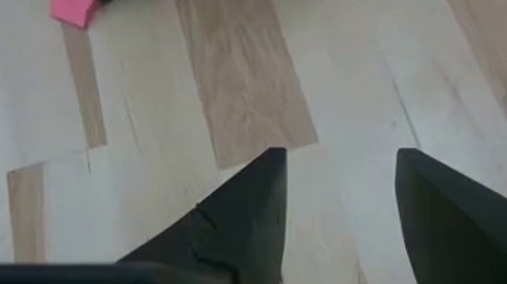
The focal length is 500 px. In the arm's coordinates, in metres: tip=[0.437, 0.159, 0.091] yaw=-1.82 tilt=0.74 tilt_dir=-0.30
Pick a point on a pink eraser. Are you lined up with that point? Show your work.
Pink eraser: at (74, 5)
Spot straight below the gripper: (310, 218)
Gap right in the picture ≈ -0.114 m
Gap up in the picture ≈ 0.099 m
Picture right, in the arm's axes = (cos(yaw), sin(yaw)) = (cos(-1.82), sin(-1.82)) = (-0.247, -0.969)
Picture up, in the arm's axes = (-sin(yaw), cos(yaw)) = (0.969, -0.247)
Move = gap right × picture right + gap up × picture up = -0.114 × (-0.247, -0.969) + 0.099 × (0.969, -0.247) = (0.124, 0.086) m
New position = tip + move = (0.437, 0.159) + (0.124, 0.086) = (0.561, 0.245) m
Length of the move = √(0.124² + 0.086²) = 0.151 m
Lined up (within 0.02 m)? 0.151 ≥ 0.02, so no
